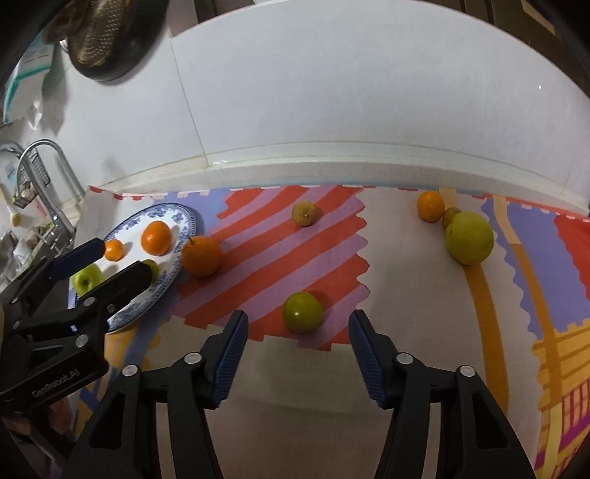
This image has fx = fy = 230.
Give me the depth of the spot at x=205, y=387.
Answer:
64mm or so.
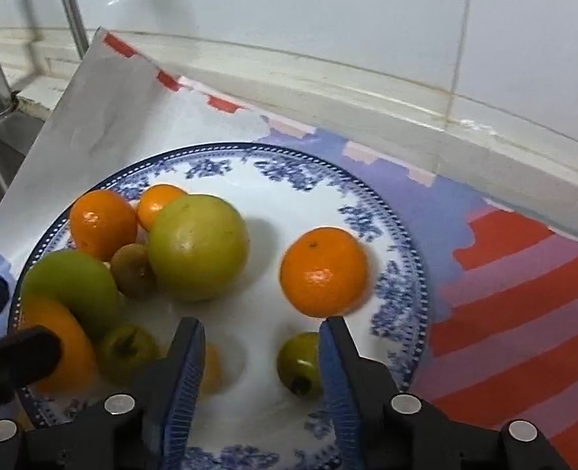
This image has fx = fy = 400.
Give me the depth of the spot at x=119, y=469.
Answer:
61mm or so.
